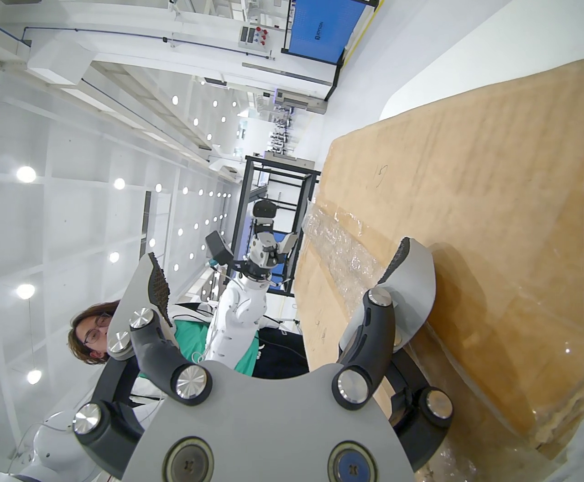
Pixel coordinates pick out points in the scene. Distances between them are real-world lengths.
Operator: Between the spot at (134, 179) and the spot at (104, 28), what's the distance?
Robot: 2.40 m
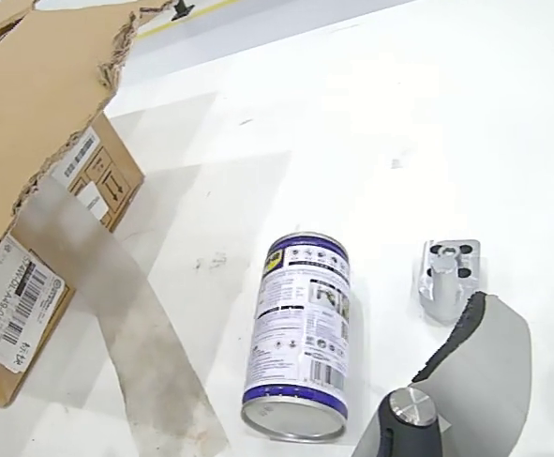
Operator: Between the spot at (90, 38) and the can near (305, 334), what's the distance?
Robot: 0.21 m
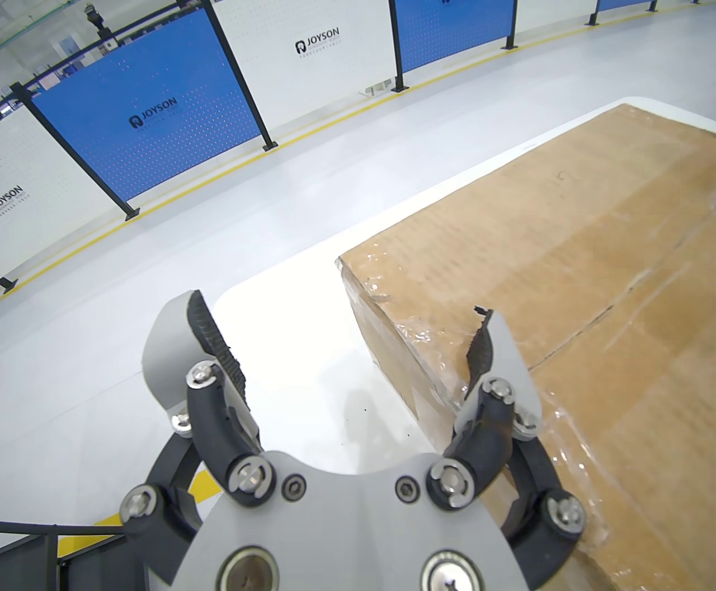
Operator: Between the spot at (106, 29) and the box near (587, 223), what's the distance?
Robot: 5.17 m
